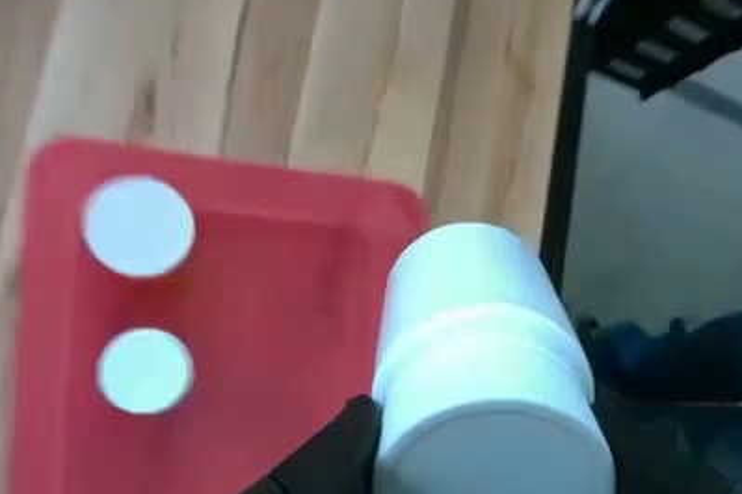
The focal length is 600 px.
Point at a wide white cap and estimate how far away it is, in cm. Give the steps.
Location: (140, 223)
Endpoints: (138, 177), (138, 277)
Size in pixels = 277 - 177 = 100 px
Actual size ~ 4.6 cm
Distance = focal length * actual size / size in pixels = 600 * 4.6 / 100 = 27.6 cm
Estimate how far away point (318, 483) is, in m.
0.073
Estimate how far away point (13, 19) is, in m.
0.311
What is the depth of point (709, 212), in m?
1.707
